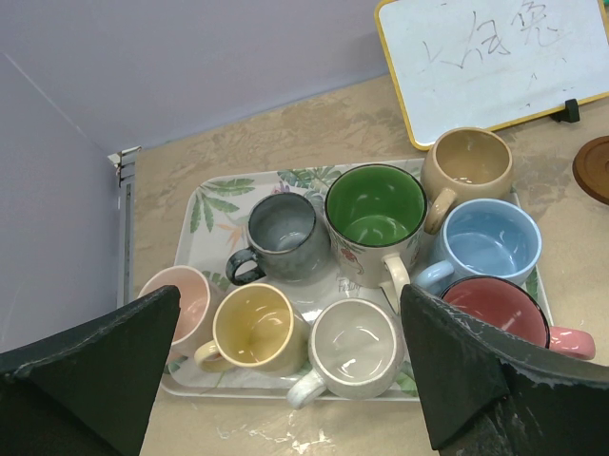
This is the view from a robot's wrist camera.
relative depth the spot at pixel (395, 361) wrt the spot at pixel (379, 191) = -0.09 meters
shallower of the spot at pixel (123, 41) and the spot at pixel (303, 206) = The spot at pixel (303, 206)
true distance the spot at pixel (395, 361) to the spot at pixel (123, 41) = 0.54 meters
